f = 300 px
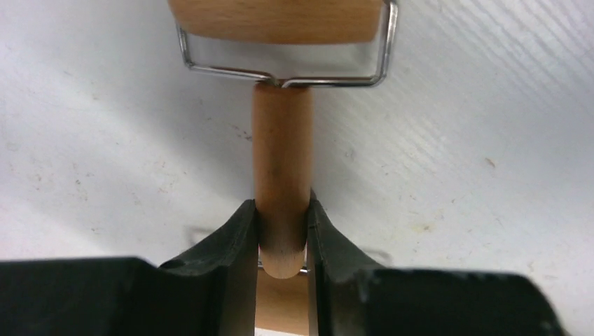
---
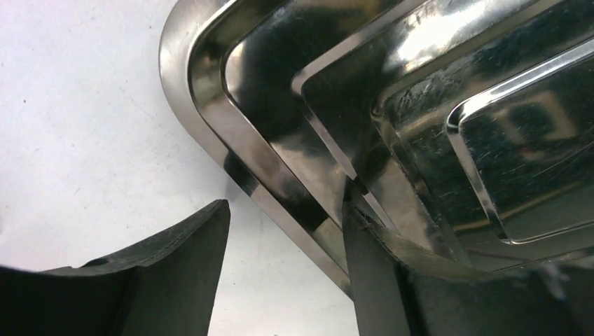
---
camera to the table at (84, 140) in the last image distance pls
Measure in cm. That's 14.6 cm.
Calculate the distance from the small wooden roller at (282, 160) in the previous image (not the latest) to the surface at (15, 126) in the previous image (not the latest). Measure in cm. About 13.9 cm apart.
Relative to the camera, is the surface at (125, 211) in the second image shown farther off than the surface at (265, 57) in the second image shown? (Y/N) Y.
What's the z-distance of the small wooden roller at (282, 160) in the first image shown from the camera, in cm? 11.4 cm or so.
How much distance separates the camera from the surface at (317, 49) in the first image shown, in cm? The depth is 11.0 cm.
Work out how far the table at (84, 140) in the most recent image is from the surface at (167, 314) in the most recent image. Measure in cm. Around 11.0 cm, point to point.
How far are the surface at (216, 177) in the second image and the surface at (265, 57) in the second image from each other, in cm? Roughly 6.6 cm.
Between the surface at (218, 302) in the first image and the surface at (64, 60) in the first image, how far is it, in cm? About 12.8 cm apart.
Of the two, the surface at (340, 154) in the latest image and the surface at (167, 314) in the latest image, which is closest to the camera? Looks like the surface at (167, 314) in the latest image.
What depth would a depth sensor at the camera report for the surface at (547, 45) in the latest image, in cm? Close to 9.8 cm.
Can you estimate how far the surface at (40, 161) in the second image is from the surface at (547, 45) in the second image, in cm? I get 22.8 cm.
